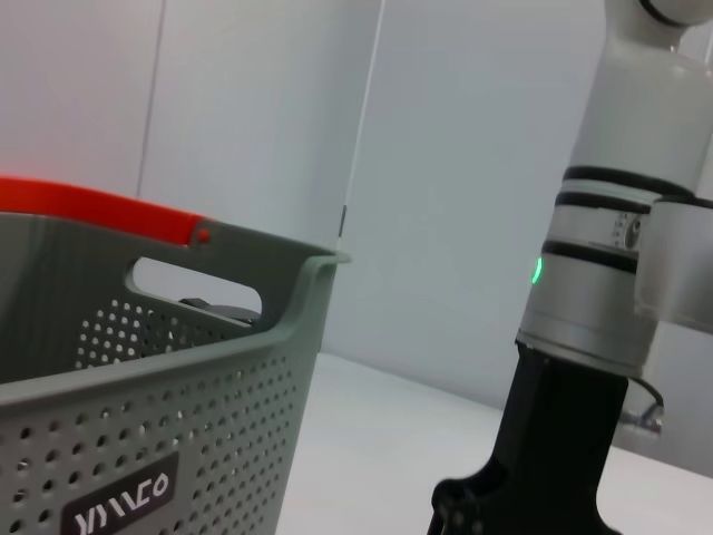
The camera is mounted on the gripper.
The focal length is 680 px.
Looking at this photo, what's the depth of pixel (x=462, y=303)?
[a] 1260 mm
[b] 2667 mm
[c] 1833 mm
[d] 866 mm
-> d
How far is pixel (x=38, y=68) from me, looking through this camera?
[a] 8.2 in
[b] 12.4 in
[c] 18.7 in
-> c
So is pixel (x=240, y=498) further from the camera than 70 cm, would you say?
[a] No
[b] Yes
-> a
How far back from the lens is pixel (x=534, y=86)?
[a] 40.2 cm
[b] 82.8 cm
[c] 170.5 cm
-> b
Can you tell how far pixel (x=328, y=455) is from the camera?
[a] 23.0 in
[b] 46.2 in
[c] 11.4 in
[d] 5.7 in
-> a
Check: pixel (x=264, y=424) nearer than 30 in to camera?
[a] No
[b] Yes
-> b
